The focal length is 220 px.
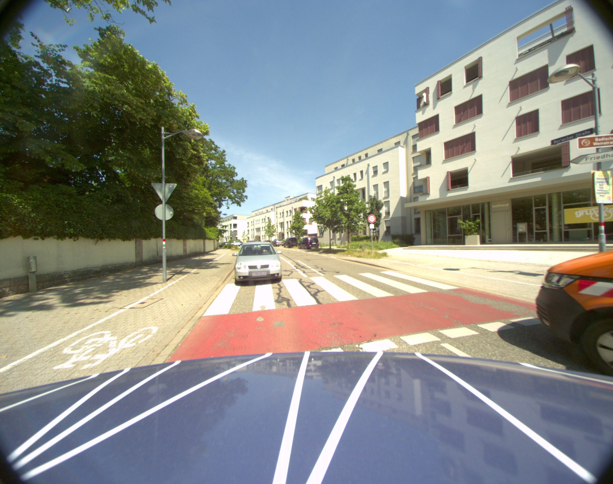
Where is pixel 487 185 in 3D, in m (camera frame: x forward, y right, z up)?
(17.52, 14.63, 4.83)

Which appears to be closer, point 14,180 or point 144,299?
point 144,299

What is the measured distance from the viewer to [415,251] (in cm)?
1819

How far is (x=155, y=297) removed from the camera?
6.44 m

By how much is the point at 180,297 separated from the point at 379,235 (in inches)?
1202

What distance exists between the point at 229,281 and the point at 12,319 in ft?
17.6

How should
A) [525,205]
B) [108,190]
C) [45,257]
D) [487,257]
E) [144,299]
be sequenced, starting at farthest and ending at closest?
[525,205], [487,257], [108,190], [45,257], [144,299]

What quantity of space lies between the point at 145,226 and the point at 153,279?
4.41 m

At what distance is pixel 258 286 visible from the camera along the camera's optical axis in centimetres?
769

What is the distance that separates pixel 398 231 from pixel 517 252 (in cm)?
1690

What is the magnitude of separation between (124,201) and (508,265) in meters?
17.8

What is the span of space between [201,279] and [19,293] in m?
4.87

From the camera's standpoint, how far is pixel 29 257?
669 centimetres

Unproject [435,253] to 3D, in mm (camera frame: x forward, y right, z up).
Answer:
(16234, 9616, -671)

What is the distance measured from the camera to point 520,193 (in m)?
15.9

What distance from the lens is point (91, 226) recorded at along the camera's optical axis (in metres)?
8.38

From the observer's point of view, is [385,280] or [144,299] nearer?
[144,299]

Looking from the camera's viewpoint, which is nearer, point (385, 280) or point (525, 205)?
point (385, 280)

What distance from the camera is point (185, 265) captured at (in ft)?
44.1

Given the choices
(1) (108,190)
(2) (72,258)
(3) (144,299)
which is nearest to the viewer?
(3) (144,299)

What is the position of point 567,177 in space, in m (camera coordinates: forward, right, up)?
(14.25, 17.20, 4.44)

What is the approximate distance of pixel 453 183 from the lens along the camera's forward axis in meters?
23.6

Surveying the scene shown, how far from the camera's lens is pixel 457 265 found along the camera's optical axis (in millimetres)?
10474
